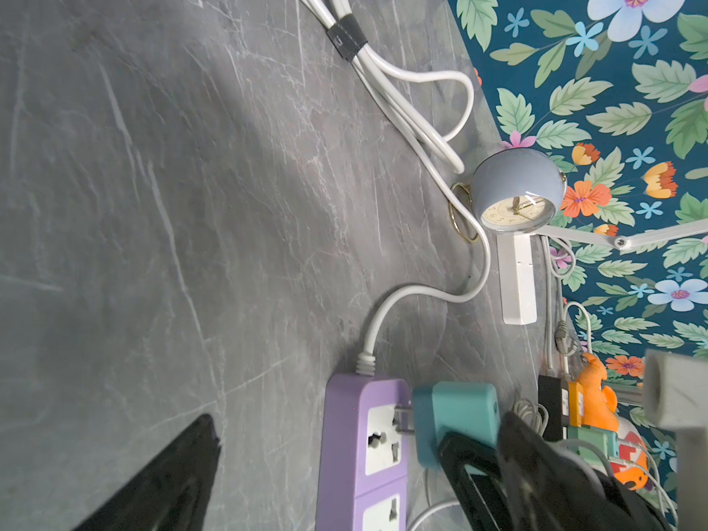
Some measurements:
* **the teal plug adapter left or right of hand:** right
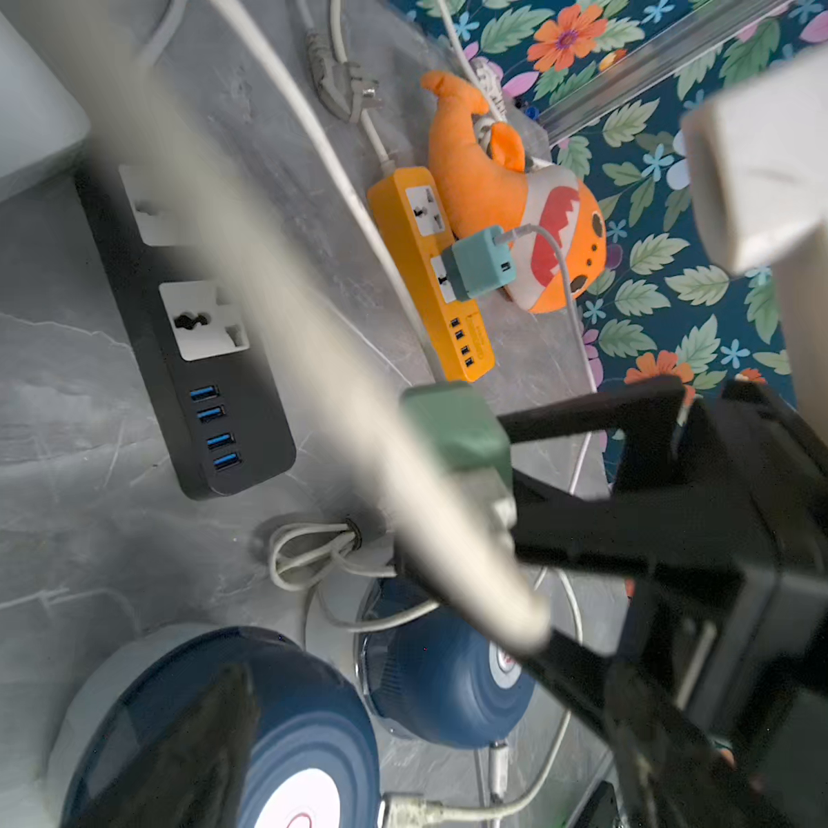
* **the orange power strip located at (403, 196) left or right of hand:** left
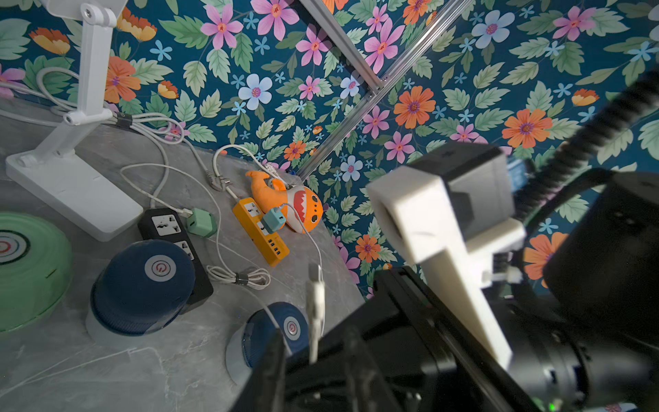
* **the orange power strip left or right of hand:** left
